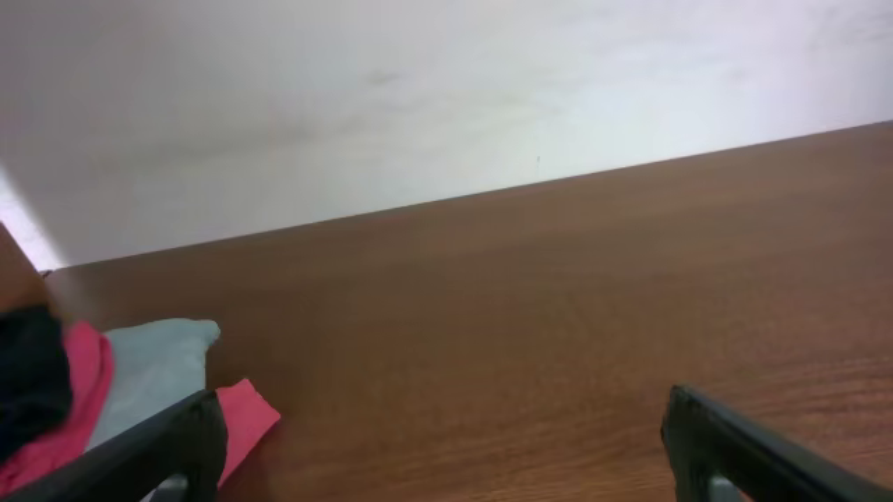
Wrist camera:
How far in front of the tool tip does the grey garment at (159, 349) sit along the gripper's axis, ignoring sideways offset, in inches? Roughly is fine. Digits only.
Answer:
8
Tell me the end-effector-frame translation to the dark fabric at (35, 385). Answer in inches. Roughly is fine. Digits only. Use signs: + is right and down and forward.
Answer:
(-9, 4, 5)
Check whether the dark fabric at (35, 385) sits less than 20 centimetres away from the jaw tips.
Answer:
No.
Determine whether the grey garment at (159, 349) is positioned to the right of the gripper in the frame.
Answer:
No.
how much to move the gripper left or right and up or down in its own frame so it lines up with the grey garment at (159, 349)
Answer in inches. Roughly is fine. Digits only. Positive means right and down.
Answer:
(-8, 5)
